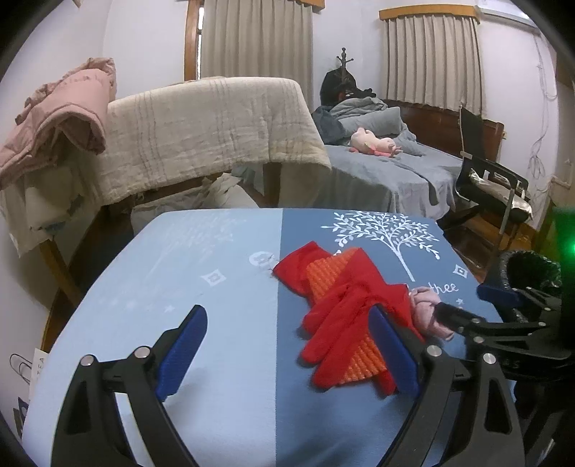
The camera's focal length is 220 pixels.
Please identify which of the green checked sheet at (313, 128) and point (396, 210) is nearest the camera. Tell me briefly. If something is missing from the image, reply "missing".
missing
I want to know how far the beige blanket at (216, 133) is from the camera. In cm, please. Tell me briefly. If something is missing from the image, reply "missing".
The range from the camera to the beige blanket at (216, 133) is 50.7 cm.
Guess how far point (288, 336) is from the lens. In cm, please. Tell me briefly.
The distance from the camera to point (288, 336) is 18.9 cm.
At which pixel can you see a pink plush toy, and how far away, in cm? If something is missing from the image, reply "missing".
(374, 142), 108.8 cm
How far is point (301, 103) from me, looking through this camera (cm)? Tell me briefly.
The camera sees point (301, 103) at a depth of 54.8 cm.
